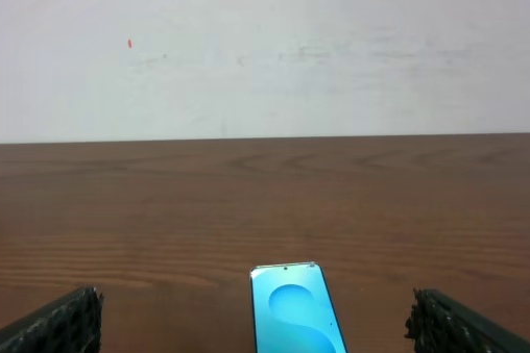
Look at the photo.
Only counting the approach direction, the phone near (296, 320) is forward of the fingertip plane by 12.9 cm.
In the gripper frame, the vertical correction needed to align with the phone near (296, 320) is 14.6 cm down.
Relative to my fingers, the phone near (296, 320) is on my right.
